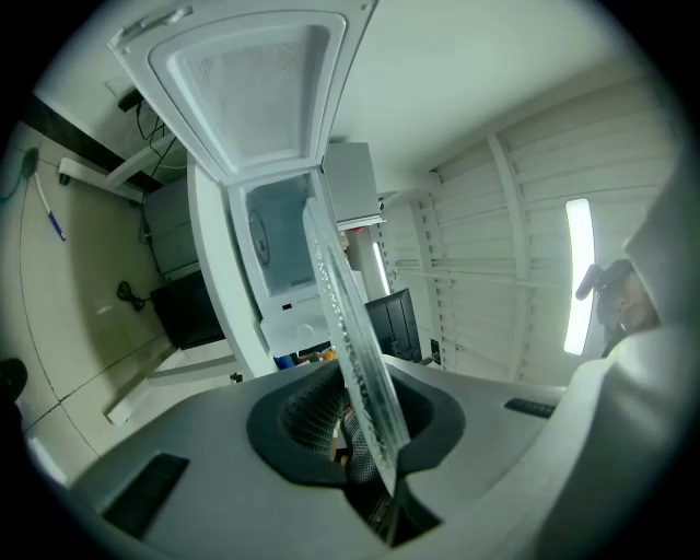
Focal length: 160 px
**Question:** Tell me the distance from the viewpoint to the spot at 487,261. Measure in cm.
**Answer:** 176.6 centimeters

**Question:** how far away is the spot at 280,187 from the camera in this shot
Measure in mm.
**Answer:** 437 millimeters

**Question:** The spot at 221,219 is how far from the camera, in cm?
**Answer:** 29.6 centimeters

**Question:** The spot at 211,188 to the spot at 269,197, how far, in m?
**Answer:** 0.247 meters

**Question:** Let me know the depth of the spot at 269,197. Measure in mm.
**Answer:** 487 millimeters

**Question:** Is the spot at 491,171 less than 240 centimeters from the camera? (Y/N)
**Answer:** Y

